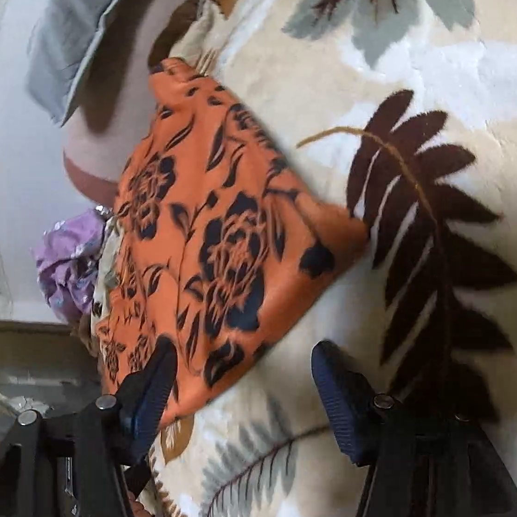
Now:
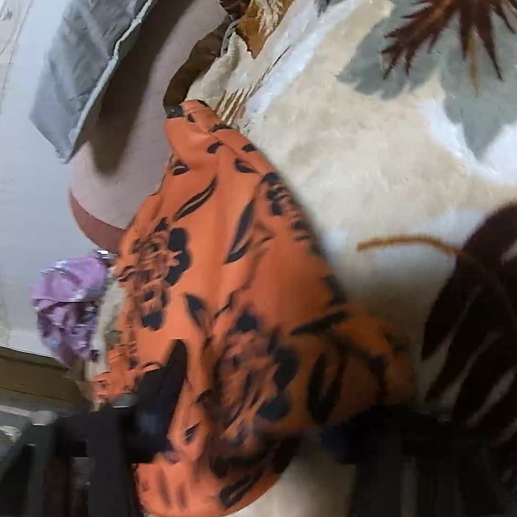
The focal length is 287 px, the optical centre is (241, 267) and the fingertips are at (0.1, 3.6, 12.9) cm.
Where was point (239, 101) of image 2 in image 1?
[213, 57]
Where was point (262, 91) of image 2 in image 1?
[229, 46]
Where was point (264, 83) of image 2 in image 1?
[231, 40]
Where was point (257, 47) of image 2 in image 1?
[228, 10]
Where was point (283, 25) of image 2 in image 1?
out of view
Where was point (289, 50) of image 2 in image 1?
[251, 12]
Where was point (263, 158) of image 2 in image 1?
[230, 94]
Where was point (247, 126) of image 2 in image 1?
[218, 74]
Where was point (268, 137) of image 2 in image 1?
[233, 80]
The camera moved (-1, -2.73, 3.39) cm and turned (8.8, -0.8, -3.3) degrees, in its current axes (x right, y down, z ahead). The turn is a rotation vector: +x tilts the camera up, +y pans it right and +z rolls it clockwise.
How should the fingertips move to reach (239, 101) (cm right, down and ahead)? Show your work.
In image 1: (213, 57)
Lens distortion: too large to triangulate
Depth ~ 20.0 cm
Right of the camera ~ -0.1 cm
Down from the camera ~ -13.2 cm
From the fingertips = (right, down, depth) - fingertips = (-0.1, -13.2, 20.0) - (0.1, 3.6, 12.9) = (-0.2, -16.8, 7.1) cm
If I closed now, would that point be between the fingertips? no
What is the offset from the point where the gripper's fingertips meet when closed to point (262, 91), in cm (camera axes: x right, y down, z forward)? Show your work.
In image 1: (229, 46)
Lens distortion: too large to triangulate
Depth ~ 16.3 cm
Right of the camera ~ 1.4 cm
Down from the camera ~ -11.7 cm
From the fingertips = (right, down, depth) - fingertips = (1.4, -11.7, 16.3) - (0.1, 3.6, 12.9) = (1.3, -15.3, 3.4) cm
If I closed now, would that point be between the fingertips? no
